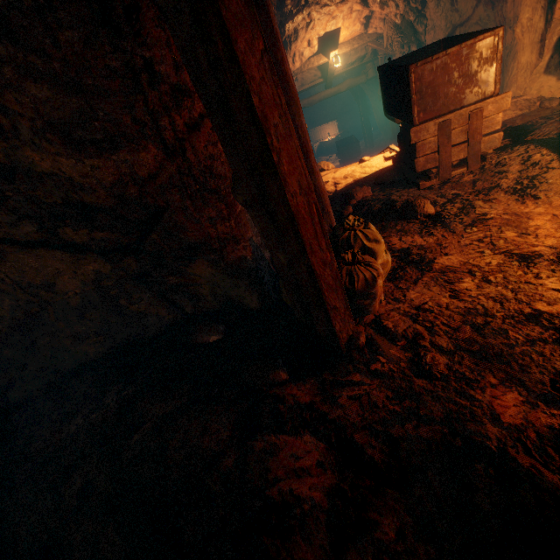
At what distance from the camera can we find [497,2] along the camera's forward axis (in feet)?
19.1

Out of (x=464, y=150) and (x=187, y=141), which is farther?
(x=464, y=150)

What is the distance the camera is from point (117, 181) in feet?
7.09

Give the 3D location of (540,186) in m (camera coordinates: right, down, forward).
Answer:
(2.87, -1.03, 3.09)

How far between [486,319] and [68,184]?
10.9 ft

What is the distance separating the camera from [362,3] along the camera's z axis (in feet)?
27.3

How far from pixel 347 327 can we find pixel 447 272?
4.11ft

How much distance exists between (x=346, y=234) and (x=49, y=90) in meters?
2.36

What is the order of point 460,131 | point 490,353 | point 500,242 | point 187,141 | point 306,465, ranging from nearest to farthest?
point 306,465 < point 490,353 < point 187,141 < point 500,242 < point 460,131

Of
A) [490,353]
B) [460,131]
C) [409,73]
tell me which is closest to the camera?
[490,353]

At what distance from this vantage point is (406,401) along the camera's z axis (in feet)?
6.07

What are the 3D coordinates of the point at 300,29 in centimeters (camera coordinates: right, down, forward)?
(62, -751, 838)

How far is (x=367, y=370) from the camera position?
6.90 feet

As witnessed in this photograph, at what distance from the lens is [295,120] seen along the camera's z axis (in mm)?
3055

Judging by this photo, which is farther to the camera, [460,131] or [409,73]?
[460,131]

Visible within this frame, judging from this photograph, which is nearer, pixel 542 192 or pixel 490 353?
pixel 490 353

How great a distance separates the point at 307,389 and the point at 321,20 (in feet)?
35.6

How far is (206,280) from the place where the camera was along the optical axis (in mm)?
3188

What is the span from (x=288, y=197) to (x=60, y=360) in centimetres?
339

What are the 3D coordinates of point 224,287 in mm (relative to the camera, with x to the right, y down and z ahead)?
(-639, 86, 3223)

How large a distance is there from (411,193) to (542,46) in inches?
145

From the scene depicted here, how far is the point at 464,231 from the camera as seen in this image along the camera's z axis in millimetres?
2977

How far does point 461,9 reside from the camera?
6.97m
